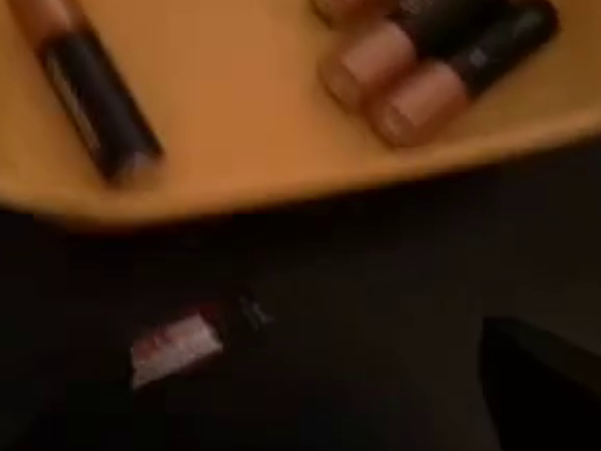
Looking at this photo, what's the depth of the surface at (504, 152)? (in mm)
About 119 mm from the camera.

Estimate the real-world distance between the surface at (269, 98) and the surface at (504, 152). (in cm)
About 5.6 cm apart.

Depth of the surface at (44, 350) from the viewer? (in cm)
The depth is 13.3 cm.

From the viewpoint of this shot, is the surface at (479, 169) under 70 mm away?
No

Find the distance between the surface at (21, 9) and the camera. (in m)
The depth is 0.136 m.

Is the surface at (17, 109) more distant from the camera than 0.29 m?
No

